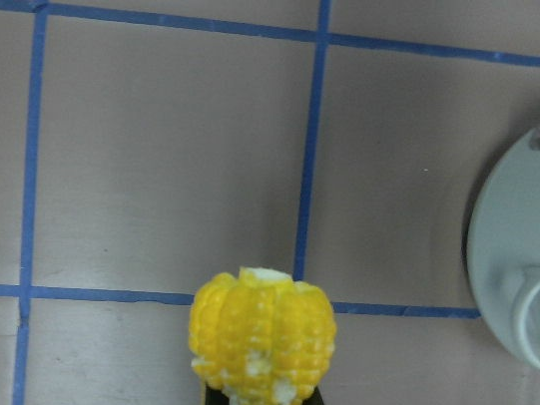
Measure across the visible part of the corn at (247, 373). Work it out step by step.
Real size: about 4.0 cm
Opposite edges: (197, 373), (323, 373)
Apparent size = 323 - 197 = 126 px
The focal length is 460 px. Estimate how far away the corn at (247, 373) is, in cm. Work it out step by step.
Depth = focal length * real size / apparent size = 460 * 4.0 / 126 = 14.6 cm
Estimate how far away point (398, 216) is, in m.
0.426
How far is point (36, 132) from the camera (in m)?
0.392
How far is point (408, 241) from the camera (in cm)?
42.9
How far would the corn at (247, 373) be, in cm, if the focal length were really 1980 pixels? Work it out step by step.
Depth = focal length * real size / apparent size = 1980 * 4.0 / 126 = 62.9 cm
